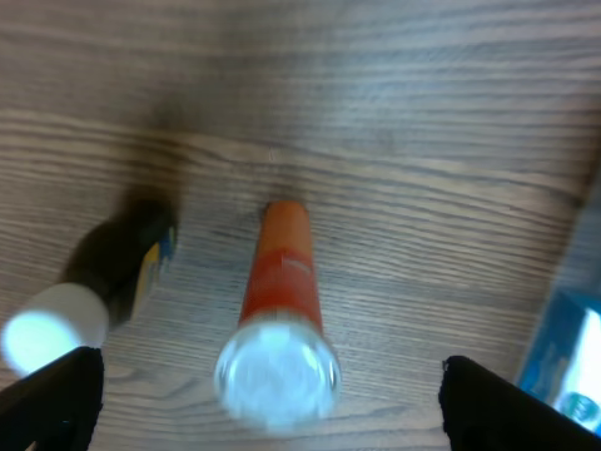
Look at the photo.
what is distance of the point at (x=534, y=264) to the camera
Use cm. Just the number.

24.6

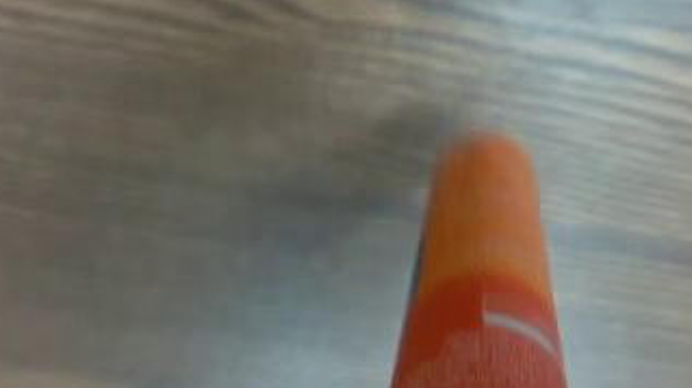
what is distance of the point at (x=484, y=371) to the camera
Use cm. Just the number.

9.1

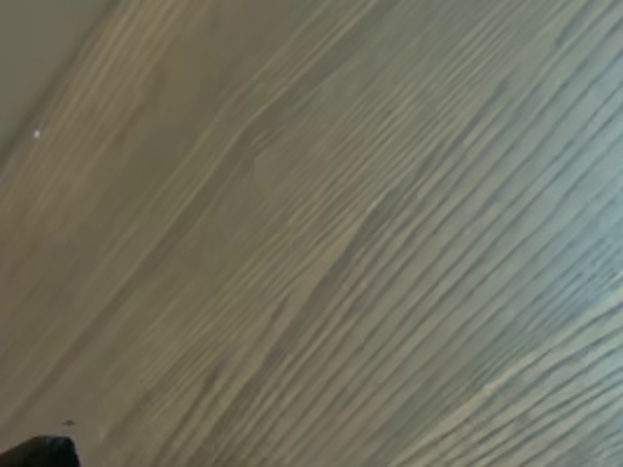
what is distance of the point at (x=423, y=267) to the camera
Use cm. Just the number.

43.0

